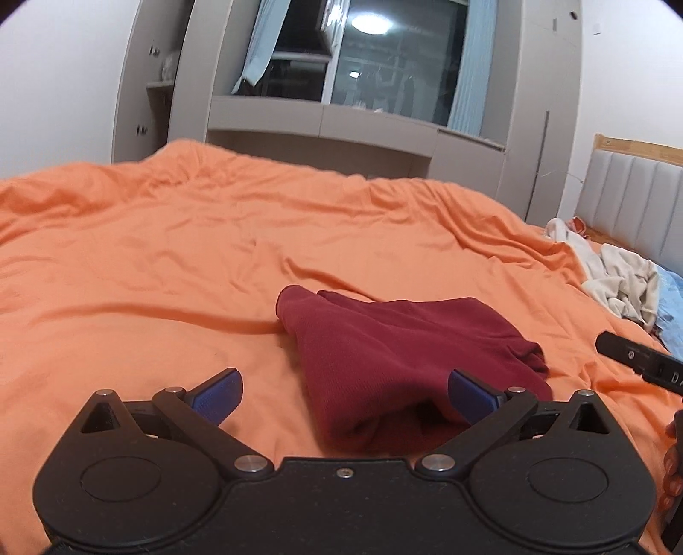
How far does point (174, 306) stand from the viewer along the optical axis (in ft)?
0.869

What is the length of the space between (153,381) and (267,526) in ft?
0.508

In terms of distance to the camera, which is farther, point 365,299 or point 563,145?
point 563,145

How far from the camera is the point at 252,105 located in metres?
1.561

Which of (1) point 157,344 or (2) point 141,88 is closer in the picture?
(1) point 157,344

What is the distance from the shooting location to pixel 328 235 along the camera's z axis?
69.9 cm

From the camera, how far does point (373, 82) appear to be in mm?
2229

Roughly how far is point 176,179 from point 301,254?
27.67 inches

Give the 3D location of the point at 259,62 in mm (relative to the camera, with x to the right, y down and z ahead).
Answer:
(-592, -1565, 1680)

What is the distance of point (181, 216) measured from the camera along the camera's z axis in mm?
663

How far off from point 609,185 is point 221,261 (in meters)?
1.666

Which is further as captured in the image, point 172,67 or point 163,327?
point 172,67

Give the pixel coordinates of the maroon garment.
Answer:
(406, 363)

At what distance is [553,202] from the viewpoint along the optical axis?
1.807m

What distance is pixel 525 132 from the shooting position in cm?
161.9

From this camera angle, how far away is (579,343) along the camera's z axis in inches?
17.69

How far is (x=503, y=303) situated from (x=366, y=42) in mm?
2613

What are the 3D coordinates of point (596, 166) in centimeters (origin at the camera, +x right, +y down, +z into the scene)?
(129.0, -66.3, 118.2)
